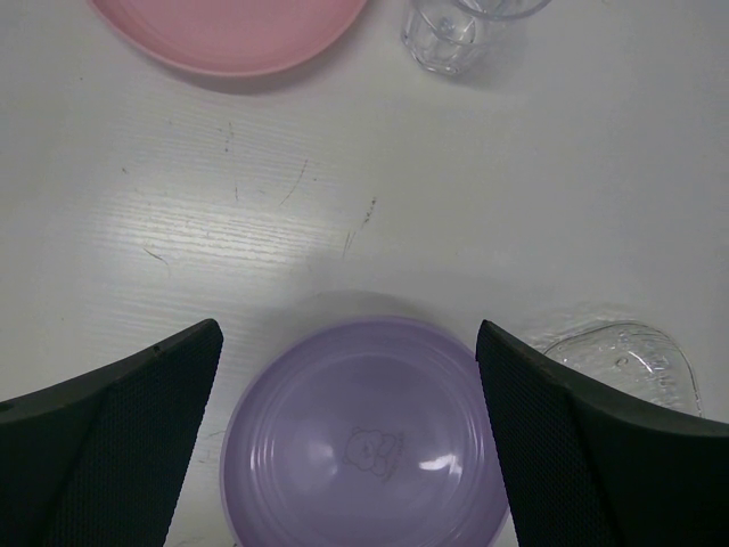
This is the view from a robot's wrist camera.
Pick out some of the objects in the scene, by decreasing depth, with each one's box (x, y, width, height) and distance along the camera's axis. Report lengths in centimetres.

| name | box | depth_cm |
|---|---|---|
| clear glass cup | [544, 321, 158, 95] | 33.7 |
| clear glass cup | [402, 0, 149, 75] | 31.4 |
| purple plate | [220, 318, 287, 229] | 30.9 |
| pink plate | [89, 0, 278, 76] | 29.3 |

